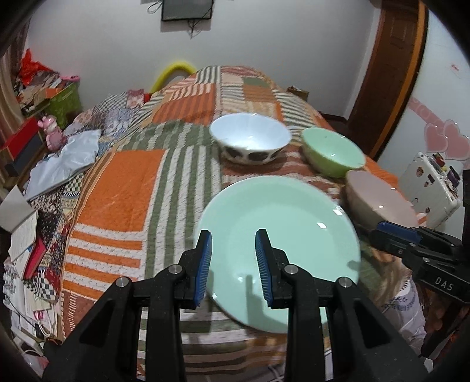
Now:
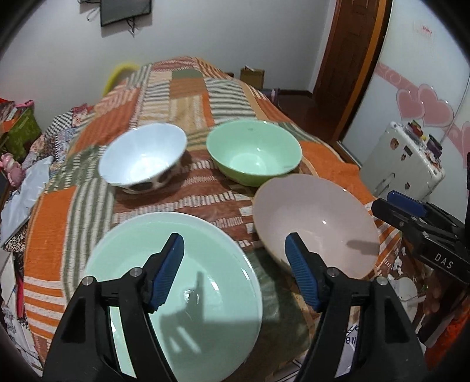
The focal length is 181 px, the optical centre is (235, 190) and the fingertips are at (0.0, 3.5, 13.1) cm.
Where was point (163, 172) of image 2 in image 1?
[277, 150]
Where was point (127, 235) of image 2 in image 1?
[252, 190]
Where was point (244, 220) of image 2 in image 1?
[333, 196]
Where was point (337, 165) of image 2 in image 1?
[382, 174]
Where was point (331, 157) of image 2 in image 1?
[379, 167]
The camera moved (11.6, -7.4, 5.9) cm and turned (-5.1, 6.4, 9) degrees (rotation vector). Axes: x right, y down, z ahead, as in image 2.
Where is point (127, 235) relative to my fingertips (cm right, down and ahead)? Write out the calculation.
In image 1: (252, 190)
Lens distortion: too large to triangulate
Estimated depth ~ 17.6 cm
Right of the camera ~ -12.3 cm
Down from the camera ~ 5.3 cm
From the fingertips = (right, down, depth) - fingertips = (-12.3, 5.3, 17.6) - (0.0, 3.5, 13.1) = (-12.3, 1.8, 4.5) cm
Would closing now pinch that exact spot? no
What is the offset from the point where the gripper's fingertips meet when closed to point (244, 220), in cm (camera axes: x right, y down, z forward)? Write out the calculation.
In image 1: (333, 196)
Lens distortion: too large to triangulate
Estimated depth ~ 22.0 cm
Right of the camera ~ 1.1 cm
Down from the camera ~ 3.8 cm
From the fingertips = (right, down, depth) - fingertips = (1.1, 3.8, 22.0) - (0.0, 3.5, 13.1) = (1.1, 0.3, 8.9) cm
Would closing now pinch that exact spot? no
